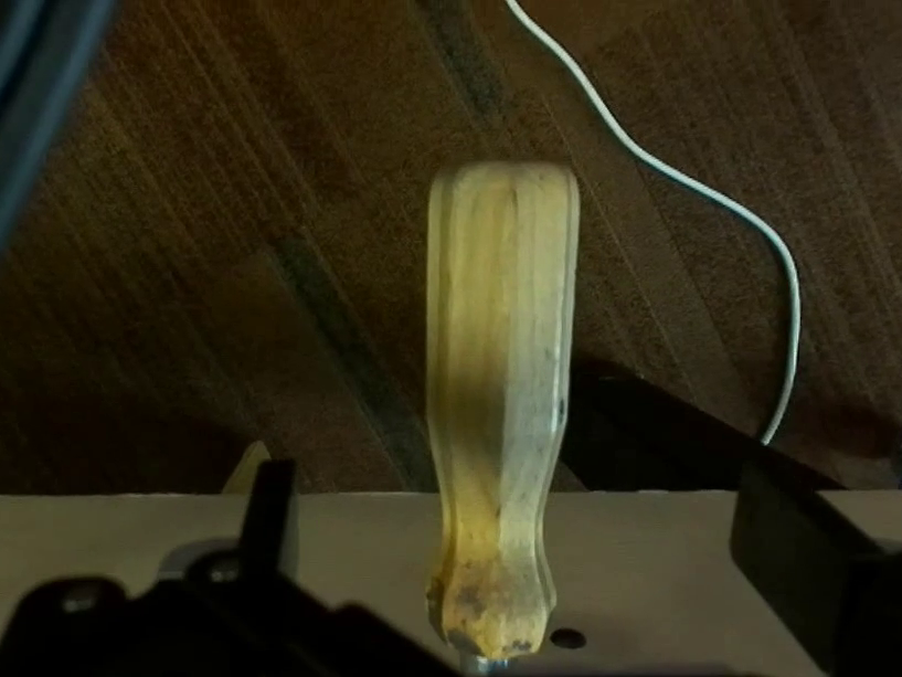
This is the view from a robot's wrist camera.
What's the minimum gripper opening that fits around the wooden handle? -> 3.4 cm
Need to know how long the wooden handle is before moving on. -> 12.2 cm
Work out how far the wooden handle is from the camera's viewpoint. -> 18.4 cm
